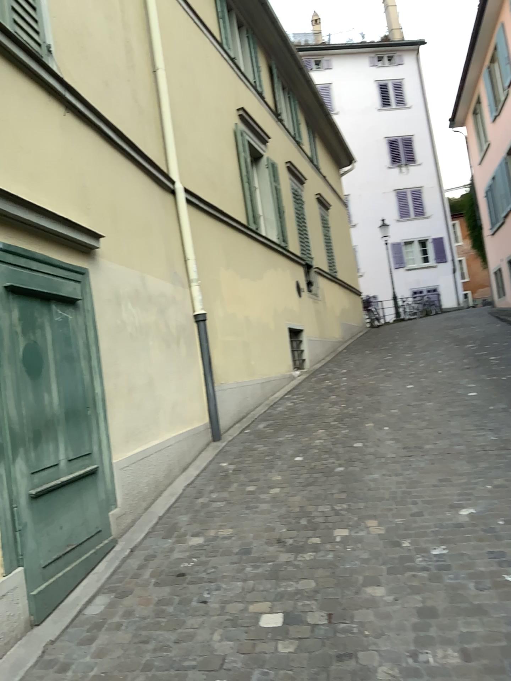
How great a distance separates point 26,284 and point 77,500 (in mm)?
1284

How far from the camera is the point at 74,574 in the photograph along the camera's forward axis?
317cm

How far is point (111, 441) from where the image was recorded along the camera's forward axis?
3.93 meters

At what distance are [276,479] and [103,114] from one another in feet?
11.0

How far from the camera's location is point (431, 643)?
2305mm

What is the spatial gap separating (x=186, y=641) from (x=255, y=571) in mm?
620

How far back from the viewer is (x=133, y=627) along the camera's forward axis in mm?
2721

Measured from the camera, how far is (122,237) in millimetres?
4656

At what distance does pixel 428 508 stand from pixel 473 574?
0.87 metres

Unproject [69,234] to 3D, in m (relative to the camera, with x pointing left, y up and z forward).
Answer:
(1.21, 0.68, 3.69)

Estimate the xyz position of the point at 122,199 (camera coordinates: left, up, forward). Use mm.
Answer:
(1122, 1164, 4770)

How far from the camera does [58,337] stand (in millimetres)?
3410

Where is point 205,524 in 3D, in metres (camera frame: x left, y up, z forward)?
(0.35, -1.26, 3.87)

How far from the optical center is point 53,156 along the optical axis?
368cm

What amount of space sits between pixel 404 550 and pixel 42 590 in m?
1.91

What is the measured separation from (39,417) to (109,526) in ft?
3.28

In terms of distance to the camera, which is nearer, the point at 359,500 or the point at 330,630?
the point at 330,630

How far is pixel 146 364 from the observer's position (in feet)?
15.6

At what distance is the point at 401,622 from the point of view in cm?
247
